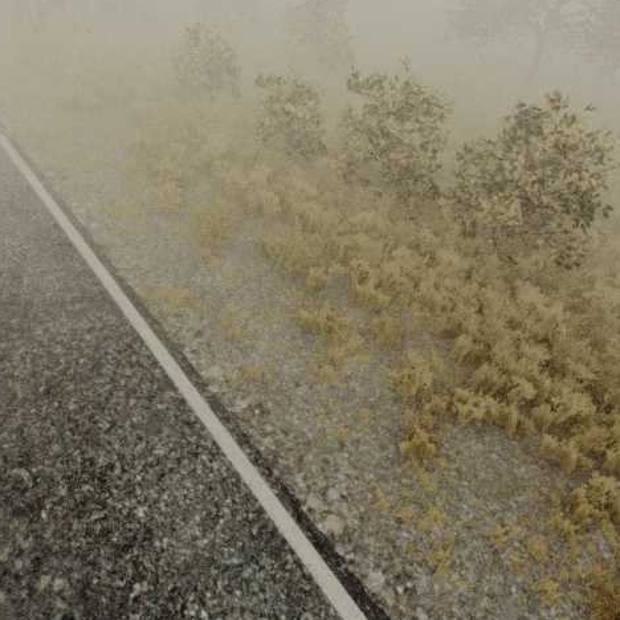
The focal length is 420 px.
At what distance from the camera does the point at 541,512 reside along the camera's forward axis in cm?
486

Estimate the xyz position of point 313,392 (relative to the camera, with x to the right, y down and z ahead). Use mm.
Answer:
(58, 1061, 5679)

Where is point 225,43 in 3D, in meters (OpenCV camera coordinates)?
(-2.68, -8.59, 13.05)

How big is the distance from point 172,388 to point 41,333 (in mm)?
1915

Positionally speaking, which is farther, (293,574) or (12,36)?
(12,36)

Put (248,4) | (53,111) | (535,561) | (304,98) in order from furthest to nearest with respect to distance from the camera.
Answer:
1. (248,4)
2. (53,111)
3. (304,98)
4. (535,561)

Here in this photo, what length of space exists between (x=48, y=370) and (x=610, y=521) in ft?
21.6

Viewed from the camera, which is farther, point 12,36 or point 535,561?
point 12,36

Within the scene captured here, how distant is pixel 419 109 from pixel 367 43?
19292mm

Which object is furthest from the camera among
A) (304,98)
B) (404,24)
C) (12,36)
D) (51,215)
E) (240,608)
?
(404,24)

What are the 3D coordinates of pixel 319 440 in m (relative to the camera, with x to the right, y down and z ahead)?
(0.13, 1.50, 5.08)

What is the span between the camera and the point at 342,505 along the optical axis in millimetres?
4673

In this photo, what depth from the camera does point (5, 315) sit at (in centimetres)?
573

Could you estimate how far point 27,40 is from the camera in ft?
49.7

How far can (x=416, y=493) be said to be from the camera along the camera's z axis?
4.85 m

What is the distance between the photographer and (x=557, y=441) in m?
5.60

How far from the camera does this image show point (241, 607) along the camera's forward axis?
12.4 feet

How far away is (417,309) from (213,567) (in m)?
4.87

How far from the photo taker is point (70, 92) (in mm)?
11360

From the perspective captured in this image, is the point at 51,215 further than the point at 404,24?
No

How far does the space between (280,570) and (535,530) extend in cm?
280

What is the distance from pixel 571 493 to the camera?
16.3 ft

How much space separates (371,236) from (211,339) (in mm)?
4172
